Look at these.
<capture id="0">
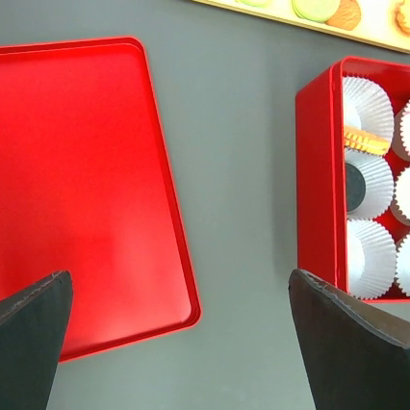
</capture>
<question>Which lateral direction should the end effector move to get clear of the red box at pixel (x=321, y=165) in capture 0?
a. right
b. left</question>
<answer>b</answer>
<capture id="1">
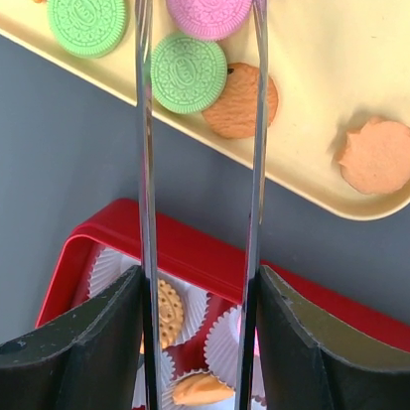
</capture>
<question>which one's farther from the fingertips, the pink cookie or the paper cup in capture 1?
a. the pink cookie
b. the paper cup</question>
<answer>a</answer>
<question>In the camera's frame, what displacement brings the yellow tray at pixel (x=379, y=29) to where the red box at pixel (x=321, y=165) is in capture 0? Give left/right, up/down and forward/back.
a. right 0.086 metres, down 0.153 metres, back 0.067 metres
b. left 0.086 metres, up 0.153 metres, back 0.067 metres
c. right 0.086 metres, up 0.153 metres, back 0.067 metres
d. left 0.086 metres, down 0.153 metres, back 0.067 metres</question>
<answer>d</answer>
